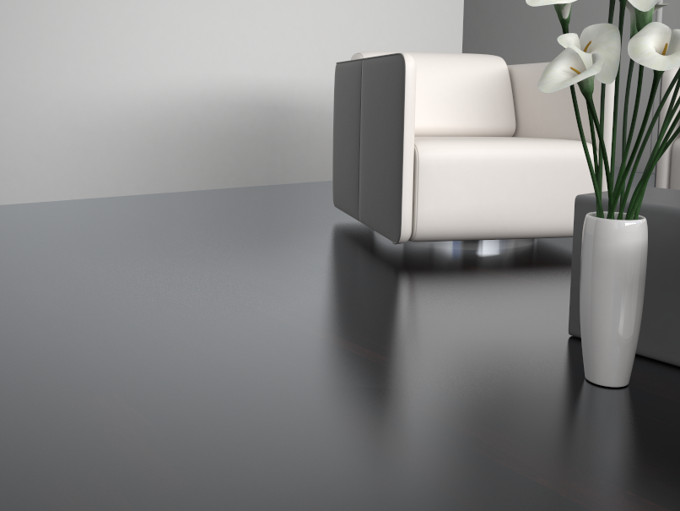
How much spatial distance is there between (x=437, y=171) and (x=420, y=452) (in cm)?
134

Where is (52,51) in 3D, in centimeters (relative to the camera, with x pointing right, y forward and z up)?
(-135, 335, 95)

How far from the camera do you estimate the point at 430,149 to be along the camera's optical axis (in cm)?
235

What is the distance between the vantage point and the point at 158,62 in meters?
3.69

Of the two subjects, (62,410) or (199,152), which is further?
(199,152)

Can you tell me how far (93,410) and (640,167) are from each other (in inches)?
208

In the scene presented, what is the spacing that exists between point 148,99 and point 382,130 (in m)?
1.70

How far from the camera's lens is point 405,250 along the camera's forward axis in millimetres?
2564

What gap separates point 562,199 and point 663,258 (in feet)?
3.28

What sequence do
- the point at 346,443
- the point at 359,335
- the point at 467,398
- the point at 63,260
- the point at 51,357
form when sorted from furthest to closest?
the point at 63,260
the point at 359,335
the point at 51,357
the point at 467,398
the point at 346,443

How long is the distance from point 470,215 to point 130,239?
119 centimetres

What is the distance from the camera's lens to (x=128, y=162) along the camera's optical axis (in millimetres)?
3695

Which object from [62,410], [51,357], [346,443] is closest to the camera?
[346,443]

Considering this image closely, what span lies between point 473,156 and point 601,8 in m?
4.07

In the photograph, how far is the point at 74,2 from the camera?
3365 mm

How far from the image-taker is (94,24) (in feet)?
11.3

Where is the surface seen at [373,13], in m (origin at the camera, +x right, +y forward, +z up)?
(0.21, 4.52, 1.51)

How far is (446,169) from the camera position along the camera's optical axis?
2362 millimetres

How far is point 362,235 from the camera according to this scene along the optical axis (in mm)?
2818

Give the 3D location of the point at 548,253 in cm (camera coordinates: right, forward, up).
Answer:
(71, 256, 1)

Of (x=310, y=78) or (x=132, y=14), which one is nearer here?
(x=132, y=14)

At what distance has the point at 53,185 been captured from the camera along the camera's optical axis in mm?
3478

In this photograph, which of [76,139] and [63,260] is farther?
[76,139]
